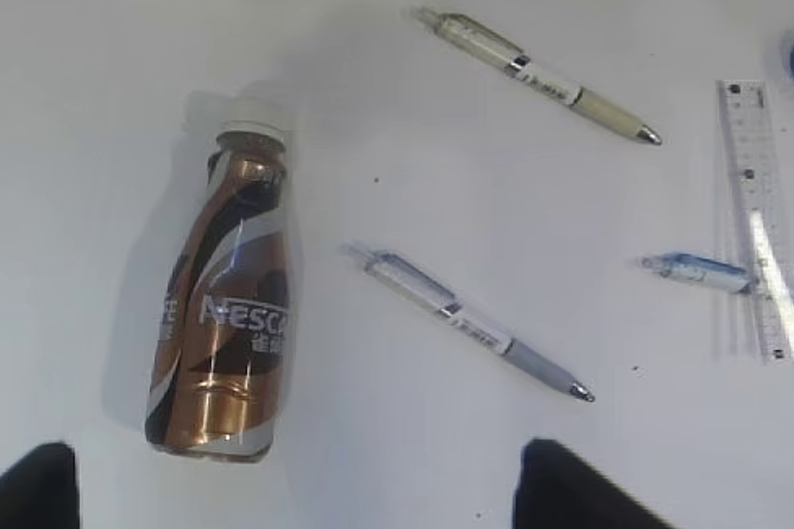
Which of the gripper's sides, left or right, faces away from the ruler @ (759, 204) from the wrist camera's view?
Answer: left
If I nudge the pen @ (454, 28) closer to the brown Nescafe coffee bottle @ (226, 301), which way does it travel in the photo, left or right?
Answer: left
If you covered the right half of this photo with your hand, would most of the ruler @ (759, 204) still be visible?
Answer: no
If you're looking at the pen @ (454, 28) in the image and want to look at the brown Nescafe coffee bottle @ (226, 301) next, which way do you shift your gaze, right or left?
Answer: left
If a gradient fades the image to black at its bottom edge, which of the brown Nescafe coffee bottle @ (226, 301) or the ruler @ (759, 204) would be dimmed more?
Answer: the brown Nescafe coffee bottle
